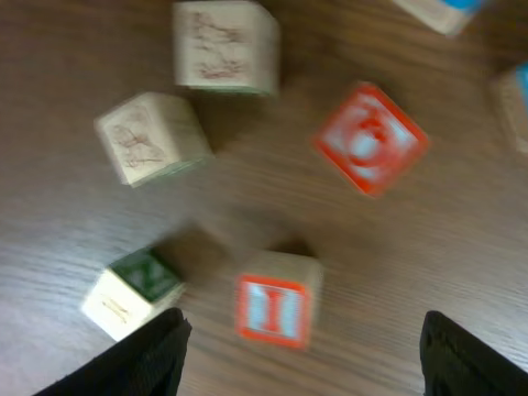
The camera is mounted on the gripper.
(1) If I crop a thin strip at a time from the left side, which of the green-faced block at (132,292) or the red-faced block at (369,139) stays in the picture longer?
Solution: the red-faced block
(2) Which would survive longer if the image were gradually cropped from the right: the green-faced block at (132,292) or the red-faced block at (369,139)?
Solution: the green-faced block
